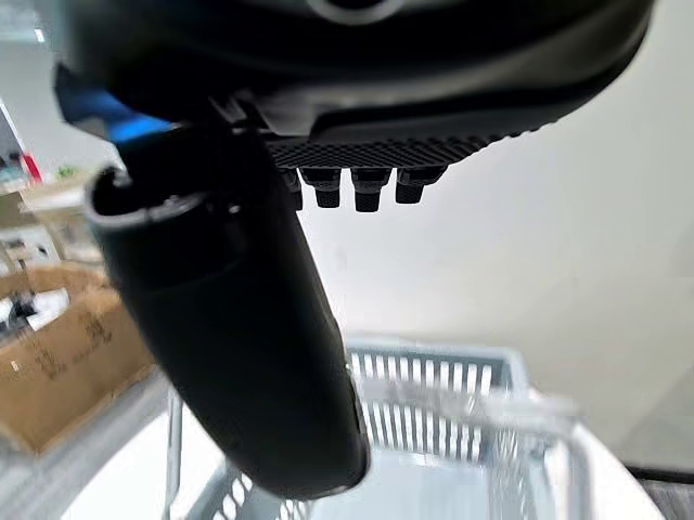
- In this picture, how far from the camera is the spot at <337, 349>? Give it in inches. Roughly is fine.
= 3
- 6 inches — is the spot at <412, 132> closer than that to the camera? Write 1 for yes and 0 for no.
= 1
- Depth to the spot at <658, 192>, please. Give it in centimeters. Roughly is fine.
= 47
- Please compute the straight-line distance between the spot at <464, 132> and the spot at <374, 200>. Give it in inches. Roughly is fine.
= 4
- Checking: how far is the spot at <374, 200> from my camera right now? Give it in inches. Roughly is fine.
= 7
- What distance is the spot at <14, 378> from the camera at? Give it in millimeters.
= 939
